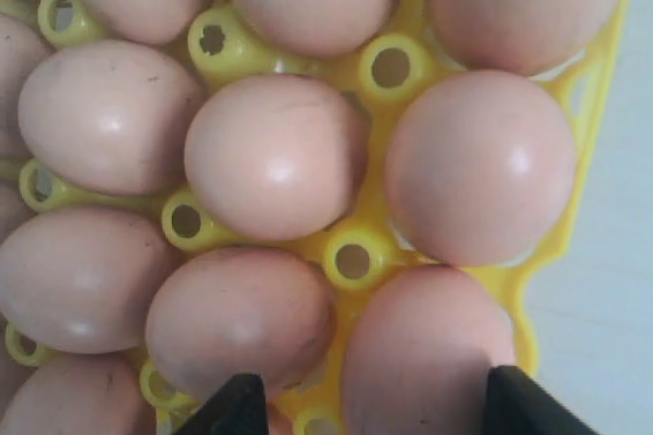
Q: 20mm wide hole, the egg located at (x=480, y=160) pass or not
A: no
